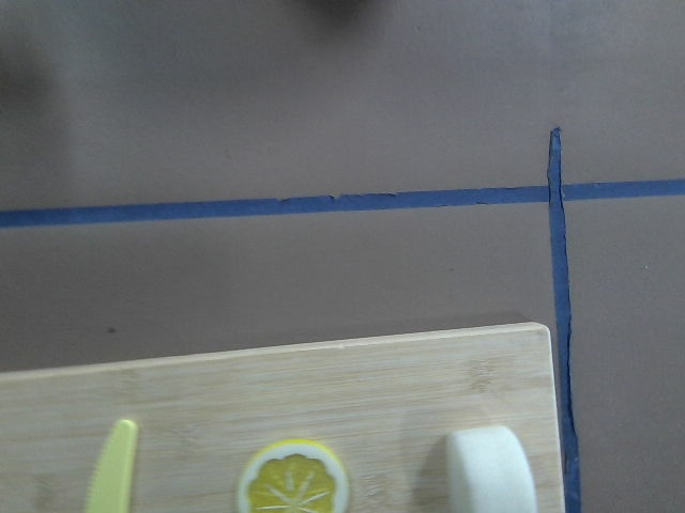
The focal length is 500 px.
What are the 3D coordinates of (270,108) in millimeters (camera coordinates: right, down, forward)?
(-43, -89, 293)

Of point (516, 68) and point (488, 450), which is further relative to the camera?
point (516, 68)

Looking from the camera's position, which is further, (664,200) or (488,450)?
(664,200)

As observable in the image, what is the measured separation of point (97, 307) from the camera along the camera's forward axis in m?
0.283

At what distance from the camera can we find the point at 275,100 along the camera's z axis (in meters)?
0.293

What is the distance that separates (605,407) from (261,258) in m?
0.225

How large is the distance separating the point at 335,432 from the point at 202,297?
106 millimetres

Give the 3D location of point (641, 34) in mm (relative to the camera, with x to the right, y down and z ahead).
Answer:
(187, -141, 309)

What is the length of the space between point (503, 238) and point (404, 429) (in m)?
0.126

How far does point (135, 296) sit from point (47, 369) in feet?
0.206

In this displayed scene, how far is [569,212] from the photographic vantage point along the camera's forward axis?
0.303 m

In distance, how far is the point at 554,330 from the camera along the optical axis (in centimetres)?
29.9

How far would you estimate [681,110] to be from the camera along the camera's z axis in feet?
1.016

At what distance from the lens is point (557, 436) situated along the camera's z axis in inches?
11.04

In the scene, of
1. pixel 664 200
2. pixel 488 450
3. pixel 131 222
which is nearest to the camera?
pixel 488 450

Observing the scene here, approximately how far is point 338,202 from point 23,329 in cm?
19.3

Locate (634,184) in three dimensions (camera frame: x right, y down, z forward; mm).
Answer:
(179, -46, 306)

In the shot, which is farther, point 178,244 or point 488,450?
point 178,244

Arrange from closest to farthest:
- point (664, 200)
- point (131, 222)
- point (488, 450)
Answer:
point (488, 450) → point (131, 222) → point (664, 200)

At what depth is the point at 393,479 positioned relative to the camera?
27.3 centimetres

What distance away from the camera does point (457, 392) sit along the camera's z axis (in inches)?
10.91

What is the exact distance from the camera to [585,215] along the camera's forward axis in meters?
0.304

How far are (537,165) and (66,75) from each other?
0.282 meters
